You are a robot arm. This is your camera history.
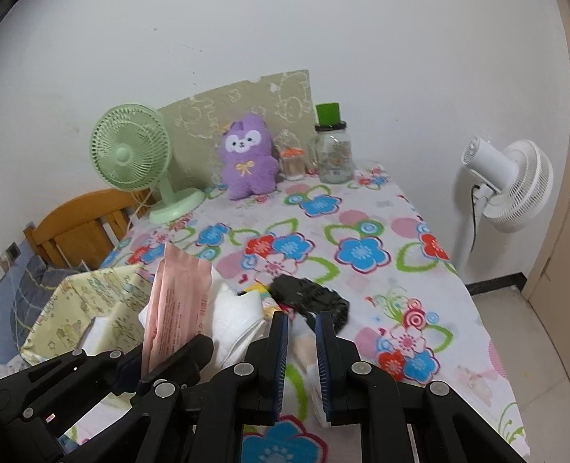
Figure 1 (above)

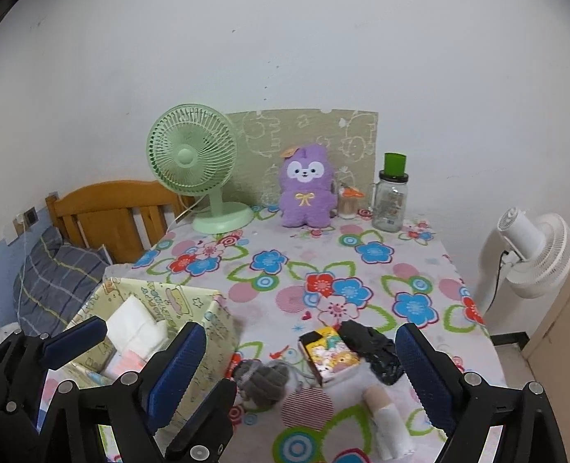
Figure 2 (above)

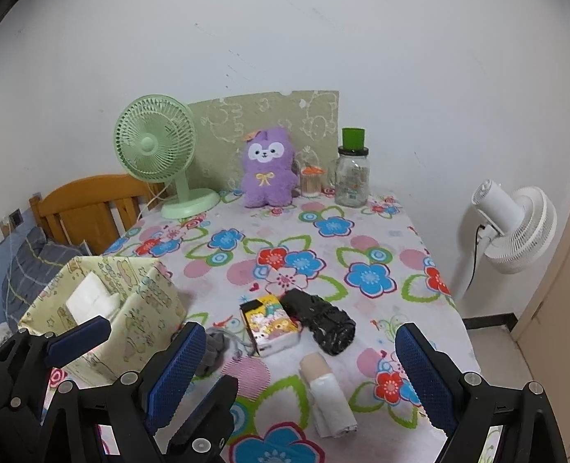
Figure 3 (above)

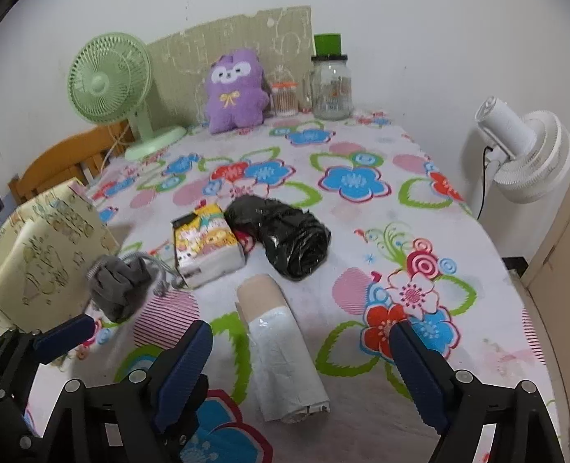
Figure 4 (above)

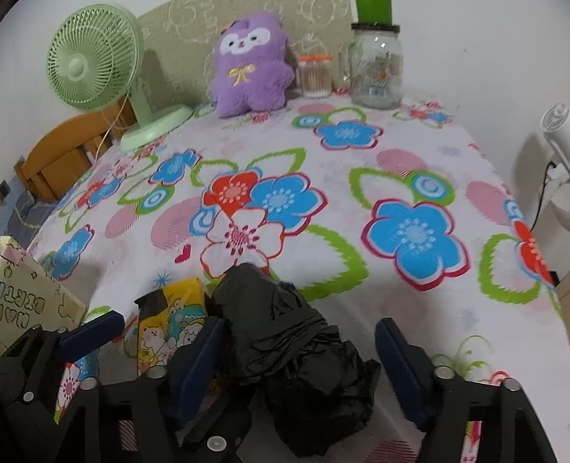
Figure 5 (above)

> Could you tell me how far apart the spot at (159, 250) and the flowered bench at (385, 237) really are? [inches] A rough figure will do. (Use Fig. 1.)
17 inches.
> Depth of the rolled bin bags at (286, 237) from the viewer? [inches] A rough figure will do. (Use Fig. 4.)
7 inches.
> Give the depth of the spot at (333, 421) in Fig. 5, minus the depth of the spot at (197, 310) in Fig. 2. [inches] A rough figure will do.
-9 inches.
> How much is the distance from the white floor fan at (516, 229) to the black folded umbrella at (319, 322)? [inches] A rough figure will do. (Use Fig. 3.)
25 inches.
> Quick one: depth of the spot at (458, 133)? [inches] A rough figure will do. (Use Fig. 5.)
11 inches.
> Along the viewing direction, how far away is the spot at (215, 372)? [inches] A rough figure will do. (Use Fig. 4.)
5 inches.
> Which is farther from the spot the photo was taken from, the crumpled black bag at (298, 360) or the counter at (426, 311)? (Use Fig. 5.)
The counter.
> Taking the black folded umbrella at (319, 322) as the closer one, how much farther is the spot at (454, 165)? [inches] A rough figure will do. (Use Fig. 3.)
14 inches.
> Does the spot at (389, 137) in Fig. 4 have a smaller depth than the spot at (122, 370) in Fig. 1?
No.
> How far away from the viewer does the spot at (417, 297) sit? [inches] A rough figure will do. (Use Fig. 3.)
13 inches.
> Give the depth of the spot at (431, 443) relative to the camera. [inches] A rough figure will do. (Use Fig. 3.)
6 inches.
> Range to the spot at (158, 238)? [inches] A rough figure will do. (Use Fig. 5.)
8 inches.
